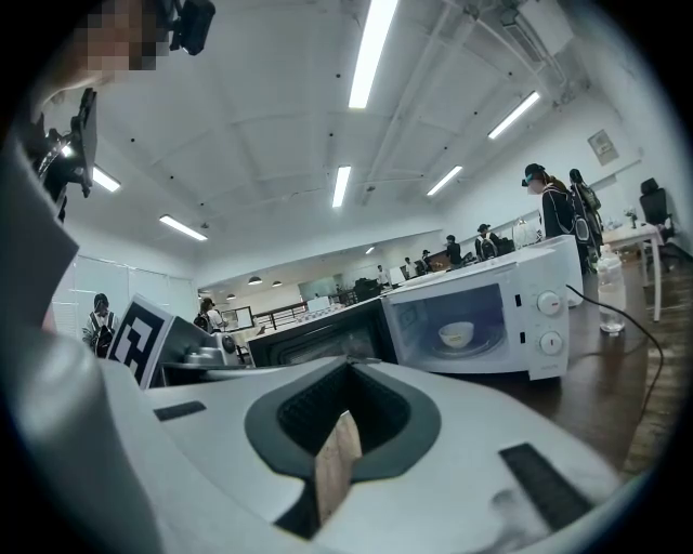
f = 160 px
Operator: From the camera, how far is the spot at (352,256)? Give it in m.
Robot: Approximately 4.82 m.
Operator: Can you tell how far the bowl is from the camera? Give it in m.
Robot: 0.35 m from the camera.
